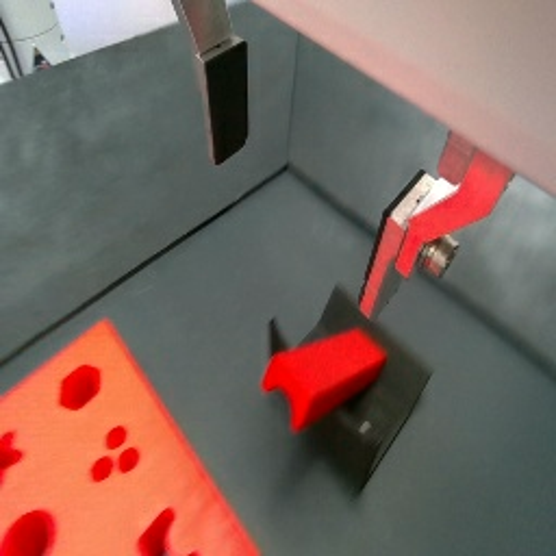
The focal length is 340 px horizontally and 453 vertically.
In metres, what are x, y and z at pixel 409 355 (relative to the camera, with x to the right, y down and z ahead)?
(0.136, 0.055, 0.334)

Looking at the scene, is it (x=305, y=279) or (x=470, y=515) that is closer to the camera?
(x=470, y=515)

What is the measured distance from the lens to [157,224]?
0.457 m

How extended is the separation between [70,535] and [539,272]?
0.482 m

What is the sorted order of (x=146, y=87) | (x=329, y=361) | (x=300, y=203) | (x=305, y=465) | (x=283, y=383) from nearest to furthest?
(x=283, y=383) < (x=329, y=361) < (x=305, y=465) < (x=146, y=87) < (x=300, y=203)

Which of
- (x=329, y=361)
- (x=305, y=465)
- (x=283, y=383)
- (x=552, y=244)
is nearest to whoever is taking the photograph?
(x=283, y=383)

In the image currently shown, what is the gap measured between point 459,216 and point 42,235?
0.439m

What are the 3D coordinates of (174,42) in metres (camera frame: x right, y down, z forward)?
(-0.136, -0.252, 0.476)

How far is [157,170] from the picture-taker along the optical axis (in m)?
0.459

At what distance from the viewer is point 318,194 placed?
1.754 ft

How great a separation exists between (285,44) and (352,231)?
0.898ft

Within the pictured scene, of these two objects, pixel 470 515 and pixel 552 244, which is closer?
pixel 470 515

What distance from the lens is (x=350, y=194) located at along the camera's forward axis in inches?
19.61

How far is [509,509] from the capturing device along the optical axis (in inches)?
11.55

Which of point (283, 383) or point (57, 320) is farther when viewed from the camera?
point (57, 320)

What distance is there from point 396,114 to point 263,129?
0.655 feet

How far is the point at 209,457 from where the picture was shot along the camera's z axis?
0.320 meters

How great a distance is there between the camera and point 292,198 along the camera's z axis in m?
0.530

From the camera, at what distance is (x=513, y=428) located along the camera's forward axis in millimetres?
331

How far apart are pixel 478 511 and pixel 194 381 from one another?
0.920ft

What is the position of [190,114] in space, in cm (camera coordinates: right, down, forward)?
(-11.6, -17.8, 48.3)

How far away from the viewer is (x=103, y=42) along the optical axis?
808 mm

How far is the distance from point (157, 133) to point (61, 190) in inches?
5.15
